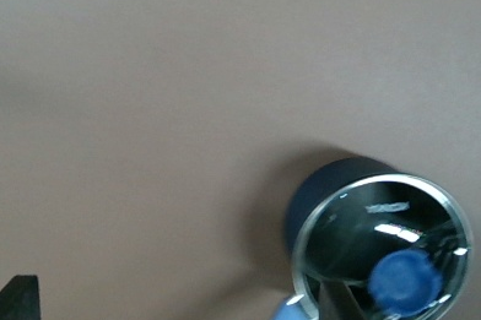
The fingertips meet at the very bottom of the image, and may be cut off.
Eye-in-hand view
**How far are the tips of the gripper jaws from the blue lid knob? A rough figure will do. Spell it out.**
Twelve inches

